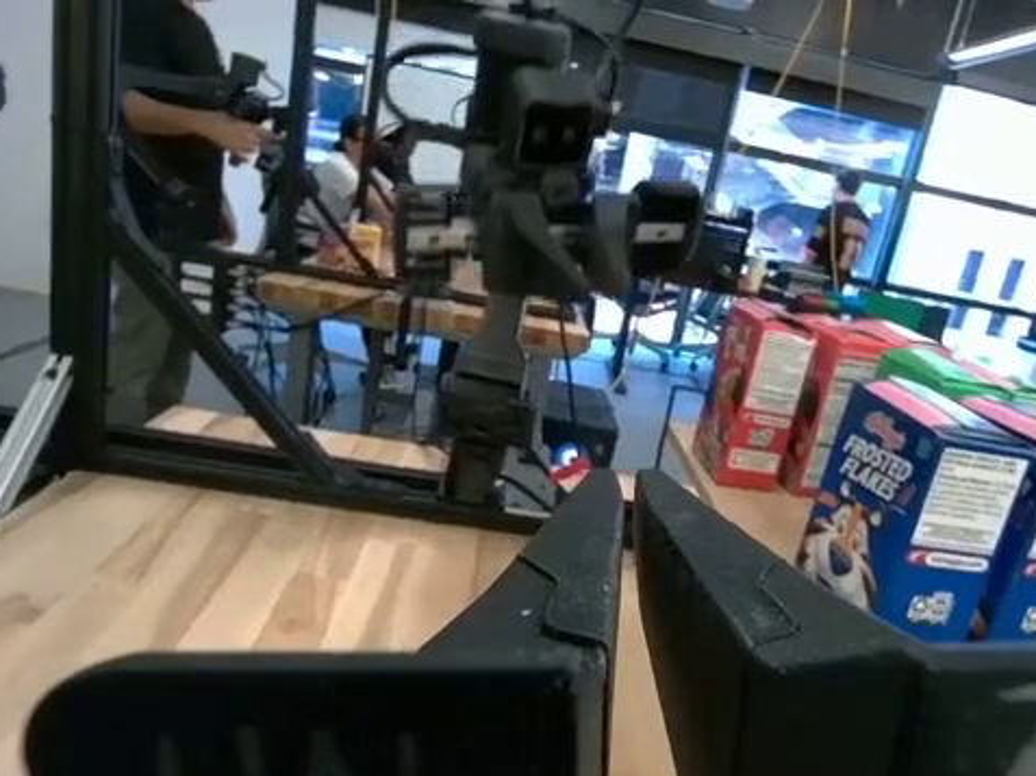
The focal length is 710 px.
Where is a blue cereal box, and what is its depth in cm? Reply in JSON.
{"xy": [928, 466], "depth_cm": 26.8}
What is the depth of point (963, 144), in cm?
442.9
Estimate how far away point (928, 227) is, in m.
4.565
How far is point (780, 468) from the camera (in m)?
0.516
